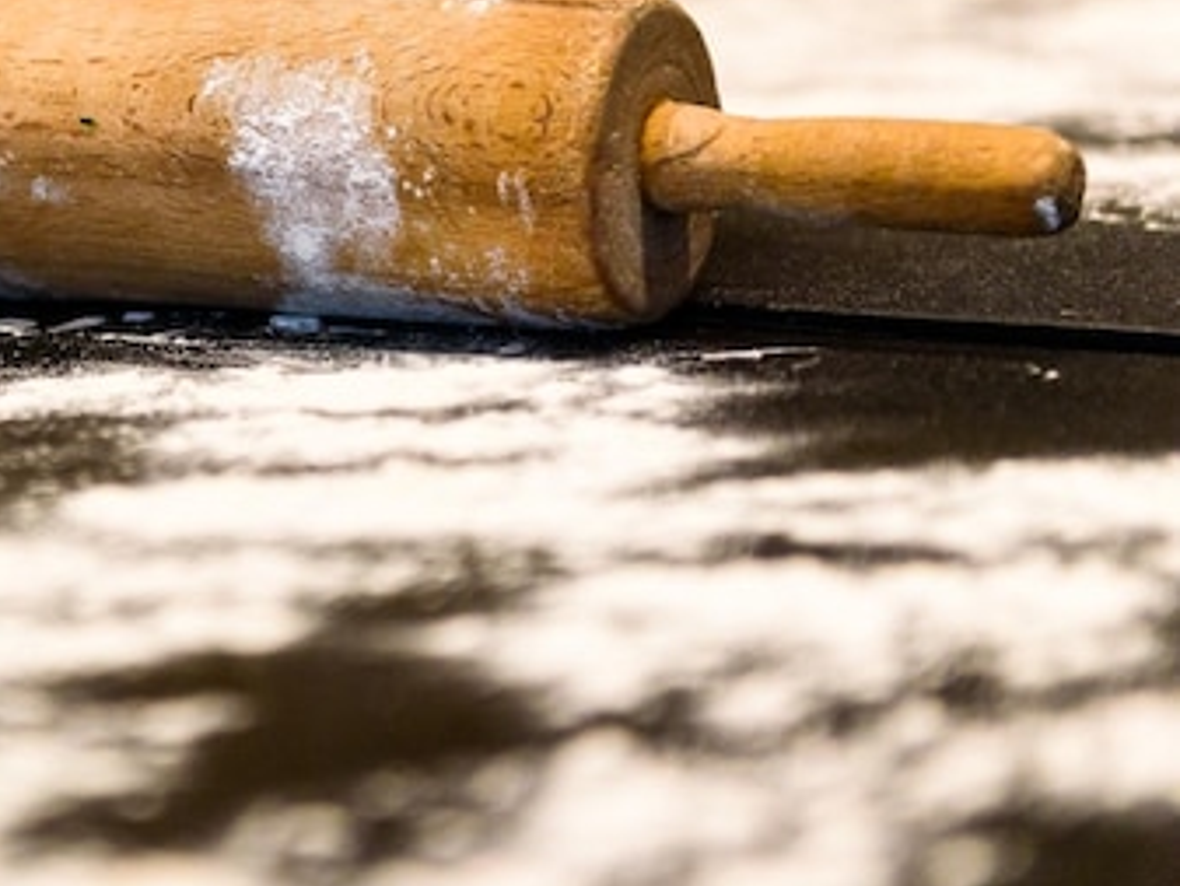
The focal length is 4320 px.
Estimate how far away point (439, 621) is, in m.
0.696
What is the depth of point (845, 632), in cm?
68.7
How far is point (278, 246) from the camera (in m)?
0.861
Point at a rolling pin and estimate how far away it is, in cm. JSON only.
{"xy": [71, 138], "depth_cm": 87.5}
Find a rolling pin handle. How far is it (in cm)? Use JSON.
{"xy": [863, 169], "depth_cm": 81.5}
